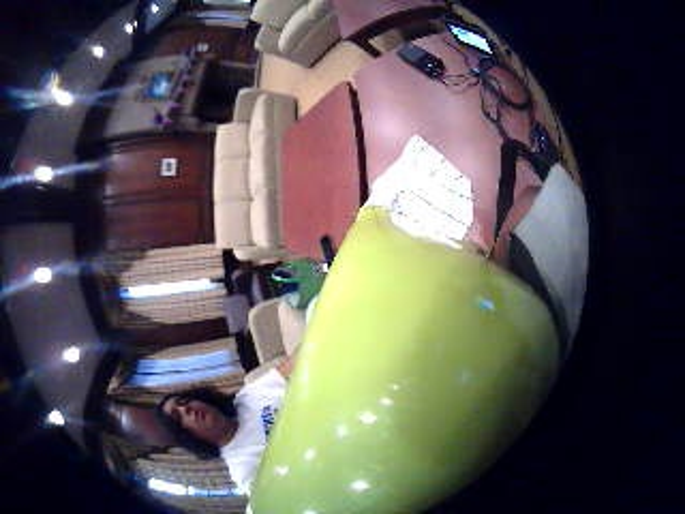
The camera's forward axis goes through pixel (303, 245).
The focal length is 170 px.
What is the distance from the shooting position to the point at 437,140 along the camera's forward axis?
0.273 meters

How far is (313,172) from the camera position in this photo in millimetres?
736

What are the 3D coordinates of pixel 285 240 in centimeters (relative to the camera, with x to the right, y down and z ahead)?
(-11.8, -3.3, 107.0)

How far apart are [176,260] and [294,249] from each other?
2945mm

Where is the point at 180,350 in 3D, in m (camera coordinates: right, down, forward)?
(-2.681, 2.279, 2.665)

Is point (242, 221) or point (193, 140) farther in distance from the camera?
point (193, 140)

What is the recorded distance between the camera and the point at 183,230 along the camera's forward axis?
274.3 centimetres

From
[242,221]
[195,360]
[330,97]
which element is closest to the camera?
[330,97]

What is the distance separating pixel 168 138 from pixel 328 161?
3.787 m

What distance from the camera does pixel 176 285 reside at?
106.66 inches

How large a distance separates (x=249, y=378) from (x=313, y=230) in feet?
3.995

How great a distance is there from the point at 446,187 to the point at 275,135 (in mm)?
1610

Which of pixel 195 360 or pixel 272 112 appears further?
pixel 195 360

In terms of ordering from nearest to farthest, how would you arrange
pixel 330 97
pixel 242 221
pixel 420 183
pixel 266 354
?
pixel 420 183, pixel 330 97, pixel 266 354, pixel 242 221

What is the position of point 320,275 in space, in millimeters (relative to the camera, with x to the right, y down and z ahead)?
(89, 164, 915)

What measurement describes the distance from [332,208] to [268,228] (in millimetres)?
883

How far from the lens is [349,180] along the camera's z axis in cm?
55.4

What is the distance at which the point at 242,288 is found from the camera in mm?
2026

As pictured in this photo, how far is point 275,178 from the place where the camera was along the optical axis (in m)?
1.434

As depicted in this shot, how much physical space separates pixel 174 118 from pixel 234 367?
496.8cm

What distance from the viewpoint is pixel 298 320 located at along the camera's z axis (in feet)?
3.345

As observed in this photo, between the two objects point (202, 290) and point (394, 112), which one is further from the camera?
point (202, 290)

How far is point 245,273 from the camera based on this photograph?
189.1 centimetres
